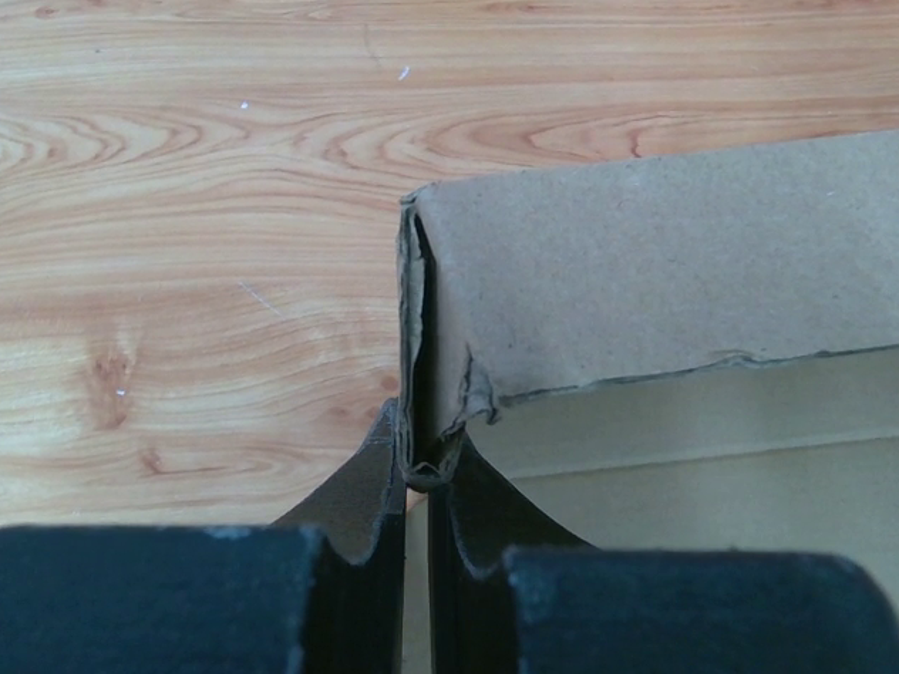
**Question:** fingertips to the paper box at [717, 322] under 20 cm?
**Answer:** yes

